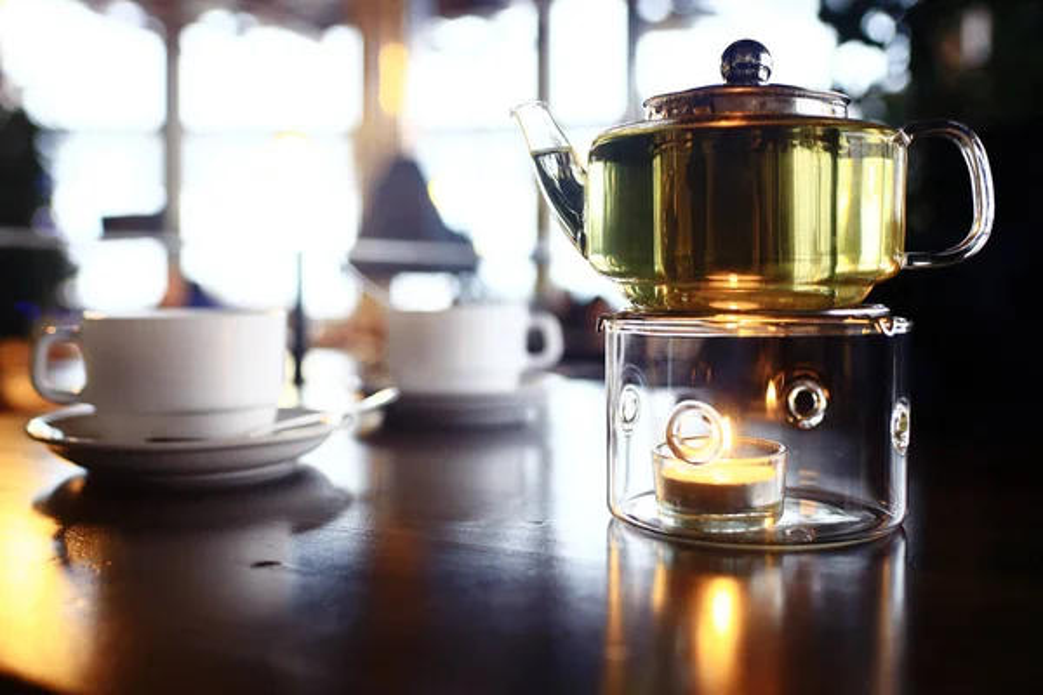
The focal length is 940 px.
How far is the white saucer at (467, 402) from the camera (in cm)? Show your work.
Edges: (385, 415), (547, 399)
Physical size ≈ 12.2 cm
Size in the image = sqrt((547 - 385)^2 + (415 - 399)^2) = 163 px
Distance = focal length * physical size / size in the image = 940 * 12.2 / 163 = 70.4 cm
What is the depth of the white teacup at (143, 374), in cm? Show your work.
Edges: (30, 374), (284, 374)
Physical size ≈ 13.0 cm
Size in the image = 284 - 30 = 254 px
Distance = focal length * physical size / size in the image = 940 * 13.0 / 254 = 48.1 cm
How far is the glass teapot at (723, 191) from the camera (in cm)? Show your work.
Edges: (567, 240), (963, 124)
Physical size ≈ 16.4 cm
Size in the image = sqrt((963 - 567)^2 + (240 - 124)^2) = 413 px
Distance = focal length * physical size / size in the image = 940 * 16.4 / 413 = 37.3 cm
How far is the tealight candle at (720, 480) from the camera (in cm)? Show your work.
Edges: (654, 477), (784, 483)
Physical size ≈ 5.3 cm
Size in the image = sqrt((784 - 654)^2 + (483 - 477)^2) = 130 px
Distance = focal length * physical size / size in the image = 940 * 5.3 / 130 = 38.3 cm
